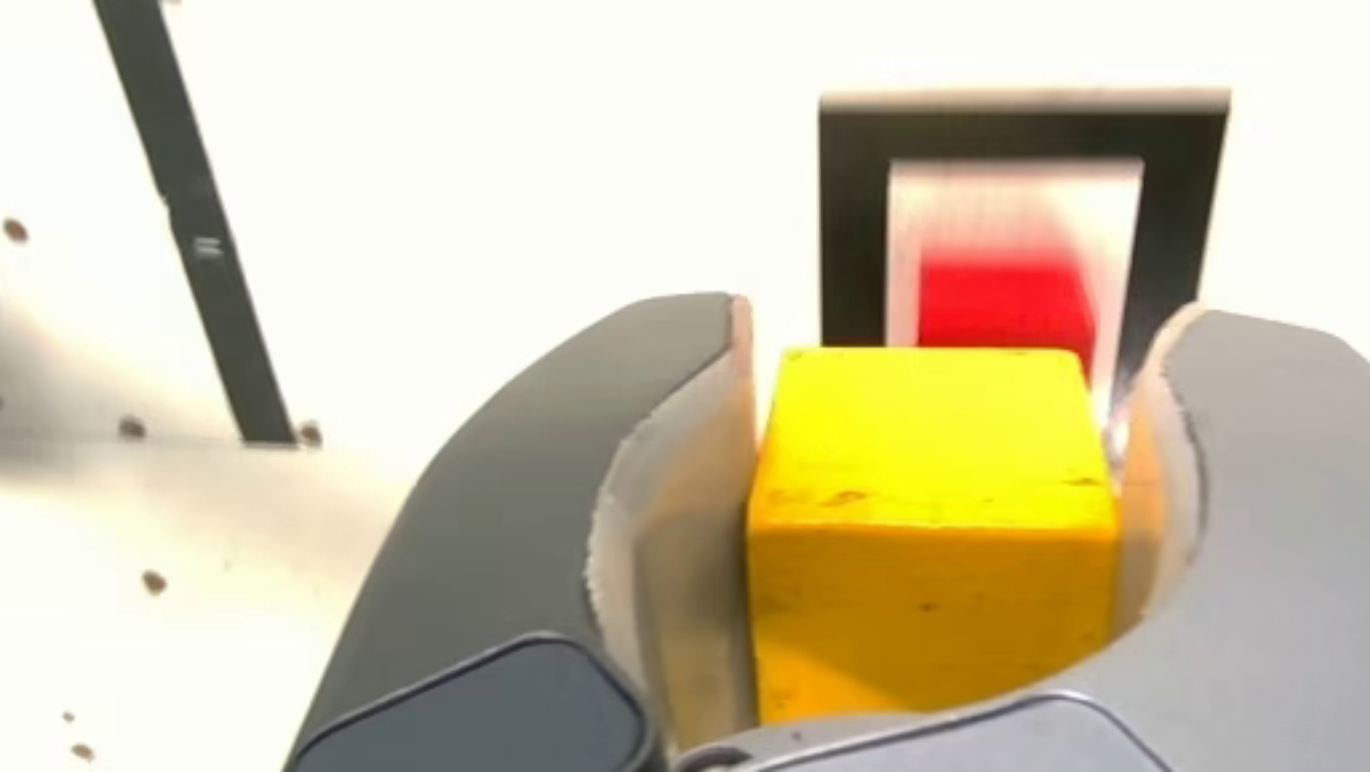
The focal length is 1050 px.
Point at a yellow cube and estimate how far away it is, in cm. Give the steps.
Location: (952, 581)
Edge pixels: (749, 535), (1114, 535)
Apparent span = 1114 - 749 = 365 px
Actual span ≈ 3.7 cm
Depth = focal length * actual span / apparent span = 1050 * 3.7 / 365 = 10.6 cm
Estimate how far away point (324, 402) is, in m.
0.327
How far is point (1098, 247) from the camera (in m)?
0.266
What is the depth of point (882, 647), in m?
0.114
